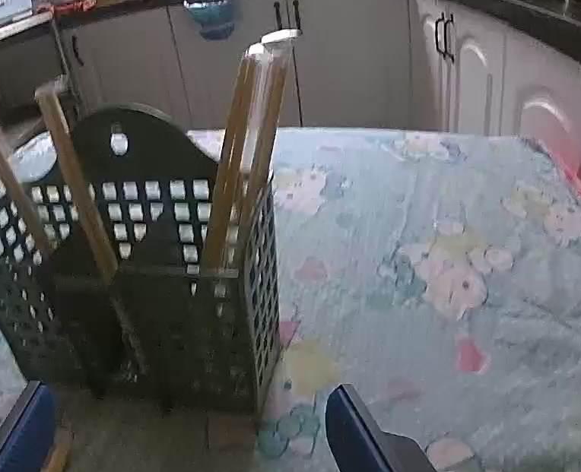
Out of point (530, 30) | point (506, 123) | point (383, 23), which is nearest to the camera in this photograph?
point (530, 30)

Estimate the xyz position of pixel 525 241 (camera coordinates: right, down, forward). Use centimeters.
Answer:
(21.6, 0.1, 38.9)

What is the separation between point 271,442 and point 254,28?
151.6 centimetres

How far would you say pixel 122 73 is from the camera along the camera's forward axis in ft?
5.27

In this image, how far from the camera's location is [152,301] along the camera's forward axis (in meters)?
0.21

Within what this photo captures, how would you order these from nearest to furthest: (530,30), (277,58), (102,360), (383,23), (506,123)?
(277,58) → (102,360) → (530,30) → (506,123) → (383,23)

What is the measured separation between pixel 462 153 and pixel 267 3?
3.861ft

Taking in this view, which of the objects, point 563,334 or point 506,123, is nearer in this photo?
point 563,334

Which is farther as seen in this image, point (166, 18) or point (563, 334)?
point (166, 18)

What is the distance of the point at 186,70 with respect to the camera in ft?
5.25

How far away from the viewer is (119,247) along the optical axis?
0.933 feet

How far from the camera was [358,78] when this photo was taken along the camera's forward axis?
1591 millimetres

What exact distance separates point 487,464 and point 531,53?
645 mm

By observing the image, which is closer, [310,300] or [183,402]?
[183,402]

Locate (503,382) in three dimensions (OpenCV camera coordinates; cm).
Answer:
(13.9, 8.7, 26.4)

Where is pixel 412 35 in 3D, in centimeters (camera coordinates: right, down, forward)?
(44.7, -68.7, 147.5)

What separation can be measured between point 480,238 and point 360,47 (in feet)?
4.28

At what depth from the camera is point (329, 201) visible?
18.16 inches

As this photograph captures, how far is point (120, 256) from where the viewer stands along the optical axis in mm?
286

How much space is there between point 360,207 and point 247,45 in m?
1.28

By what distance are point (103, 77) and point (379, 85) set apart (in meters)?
1.02

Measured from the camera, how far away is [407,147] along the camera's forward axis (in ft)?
1.83

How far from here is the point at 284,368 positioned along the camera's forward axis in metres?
0.29
